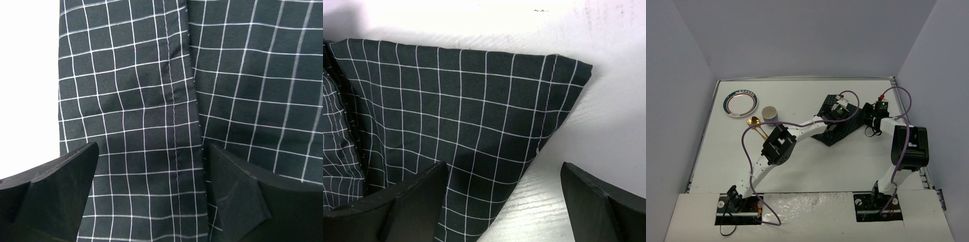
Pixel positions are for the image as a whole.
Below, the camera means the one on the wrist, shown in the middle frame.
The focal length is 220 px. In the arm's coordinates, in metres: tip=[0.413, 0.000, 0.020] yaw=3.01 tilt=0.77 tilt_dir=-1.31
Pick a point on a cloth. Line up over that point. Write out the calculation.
Cloth: at (454, 102)
Where the gripper would land: (503, 166)
Gap right in the picture ~ -0.034 m
Gap up in the picture ~ 0.043 m
Picture right, in the arm's axes = (cos(yaw), sin(yaw)) = (cos(3.01), sin(3.01)) = (-0.991, 0.131)
Picture up, in the arm's axes = (-sin(yaw), cos(yaw)) = (-0.131, -0.991)
Move = gap right * picture right + gap up * picture up = -0.034 * (-0.991, 0.131) + 0.043 * (-0.131, -0.991) = (0.028, -0.047) m
Target = tip + move = (0.413, 0.000) + (0.028, -0.047) = (0.441, -0.047) m
Length of the move = sqrt(0.028**2 + (-0.047)**2) = 0.055 m
Lined up to begin with (within 0.02 m)? 0.055 >= 0.02, so no
